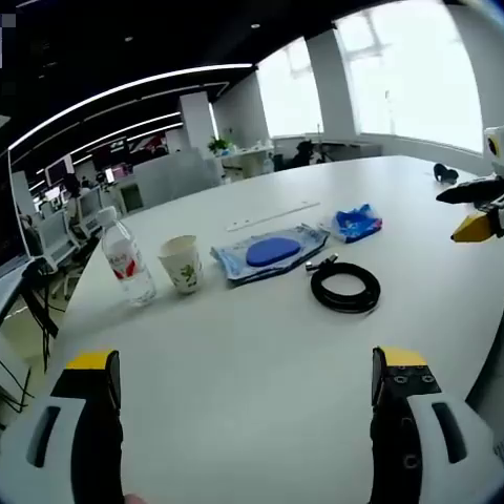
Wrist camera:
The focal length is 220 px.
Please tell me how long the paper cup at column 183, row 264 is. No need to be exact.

~4 inches

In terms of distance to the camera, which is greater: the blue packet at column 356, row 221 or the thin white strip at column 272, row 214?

the thin white strip

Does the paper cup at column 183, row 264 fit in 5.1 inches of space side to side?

yes

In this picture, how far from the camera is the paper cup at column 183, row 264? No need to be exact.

~13 inches

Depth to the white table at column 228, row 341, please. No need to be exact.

~11 inches

